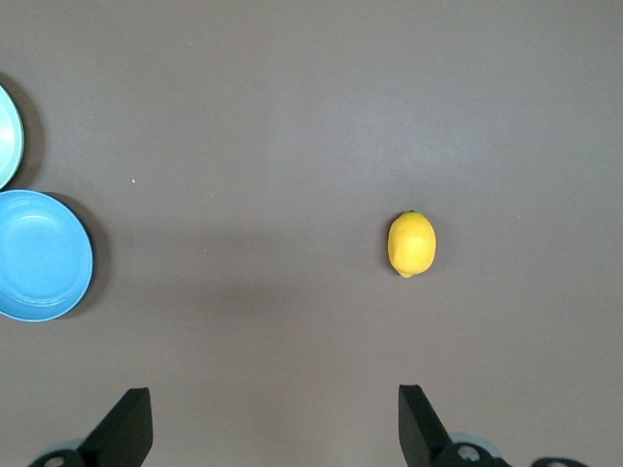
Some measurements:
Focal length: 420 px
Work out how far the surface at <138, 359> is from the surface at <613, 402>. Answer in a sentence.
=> The distance from the surface at <138, 359> to the surface at <613, 402> is 28.8 inches.
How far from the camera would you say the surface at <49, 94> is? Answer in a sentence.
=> The camera is separated from the surface at <49, 94> by 23.3 inches.
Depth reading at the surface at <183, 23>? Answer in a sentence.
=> Along the camera's viewing axis, the surface at <183, 23> is 22.6 inches out.
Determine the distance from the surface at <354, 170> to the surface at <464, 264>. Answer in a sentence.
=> Measured in 3D, the distance from the surface at <354, 170> to the surface at <464, 264> is 8.3 inches.
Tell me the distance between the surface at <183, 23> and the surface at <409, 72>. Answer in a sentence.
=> distance from the surface at <183, 23> to the surface at <409, 72> is roughly 12.4 inches
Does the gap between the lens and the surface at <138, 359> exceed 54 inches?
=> nope
